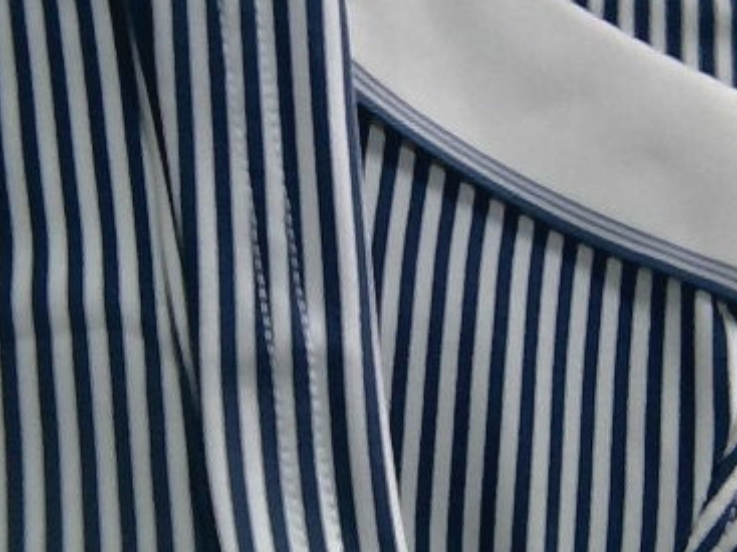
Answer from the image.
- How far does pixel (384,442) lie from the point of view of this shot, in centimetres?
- Estimated at 16.2 cm.
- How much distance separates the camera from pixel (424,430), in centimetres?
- Approximately 16.9 cm.
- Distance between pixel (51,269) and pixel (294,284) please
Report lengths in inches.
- 1.7 in or so.
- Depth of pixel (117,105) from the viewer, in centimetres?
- The depth is 17.5 cm.
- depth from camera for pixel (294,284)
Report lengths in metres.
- Maybe 0.164 m.
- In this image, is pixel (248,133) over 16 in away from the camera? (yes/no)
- no
